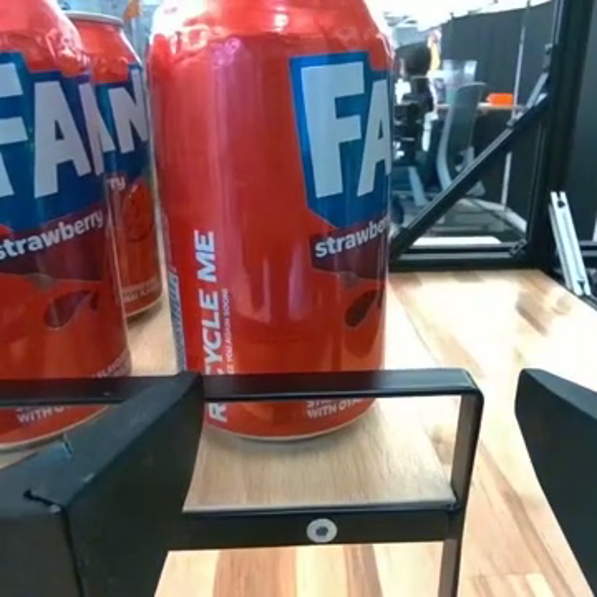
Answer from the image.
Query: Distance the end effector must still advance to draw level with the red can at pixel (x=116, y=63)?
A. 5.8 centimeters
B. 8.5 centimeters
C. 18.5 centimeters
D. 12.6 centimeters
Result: D.
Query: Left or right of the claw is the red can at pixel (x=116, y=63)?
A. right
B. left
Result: B.
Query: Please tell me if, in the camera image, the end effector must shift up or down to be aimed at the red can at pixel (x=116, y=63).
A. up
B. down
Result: A.
